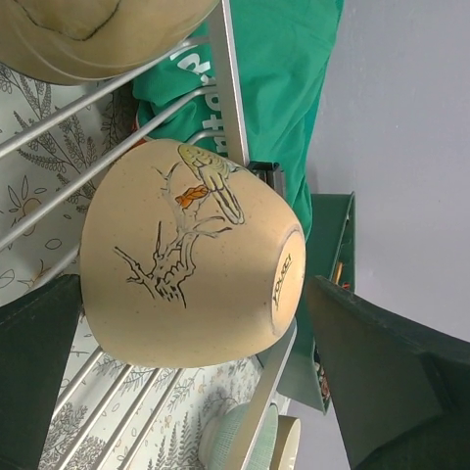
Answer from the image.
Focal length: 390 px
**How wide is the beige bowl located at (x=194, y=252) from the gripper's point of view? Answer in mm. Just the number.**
93

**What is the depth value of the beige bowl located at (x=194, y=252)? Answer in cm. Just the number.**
13.4

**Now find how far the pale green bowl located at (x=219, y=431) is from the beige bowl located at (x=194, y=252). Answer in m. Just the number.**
0.298

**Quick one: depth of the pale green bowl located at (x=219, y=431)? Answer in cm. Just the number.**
36.9

